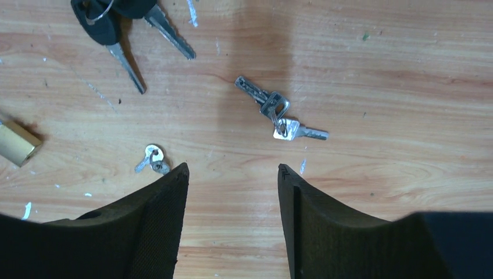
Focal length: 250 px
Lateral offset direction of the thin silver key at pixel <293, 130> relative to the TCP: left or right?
Should be right.
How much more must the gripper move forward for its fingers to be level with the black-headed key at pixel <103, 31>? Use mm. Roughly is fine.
About 58 millimetres.
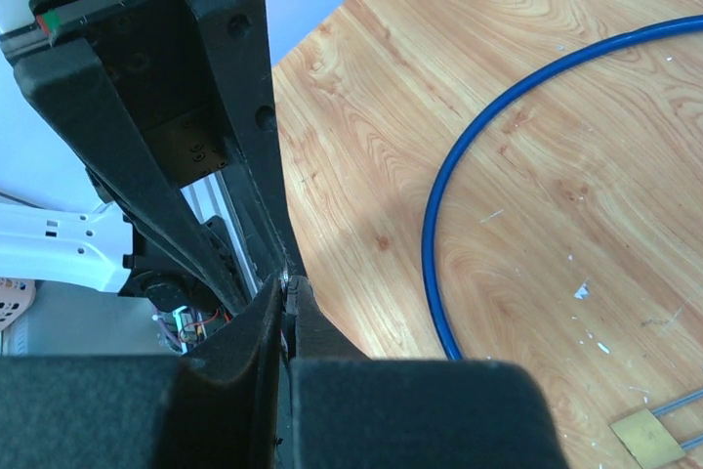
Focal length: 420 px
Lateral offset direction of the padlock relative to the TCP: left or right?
Should be right.
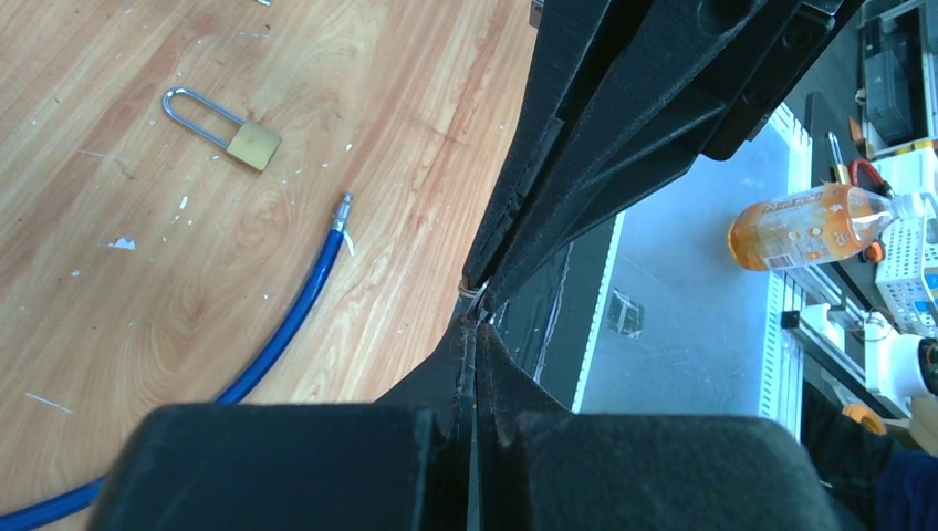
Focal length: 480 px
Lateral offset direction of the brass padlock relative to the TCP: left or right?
Should be left.
